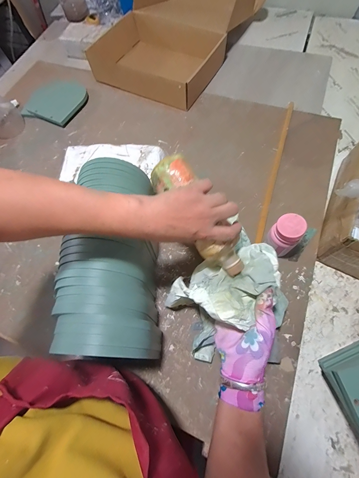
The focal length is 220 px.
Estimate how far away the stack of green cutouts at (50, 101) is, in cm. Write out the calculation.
Edges: (25, 103), (86, 103)
True size ≈ 19.4 cm
Apparent size = 86 - 25 = 61 px
Depth = focal length · true size / apparent size = 220 · 19.4 / 61 = 70.0 cm
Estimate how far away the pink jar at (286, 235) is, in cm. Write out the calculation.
Edges: (303, 217), (275, 251)
True size ≈ 8.7 cm
Apparent size = √((303 - 275)² + (251 - 217)²) = 44 px
Depth = focal length · true size / apparent size = 220 · 8.7 / 44 = 43.5 cm
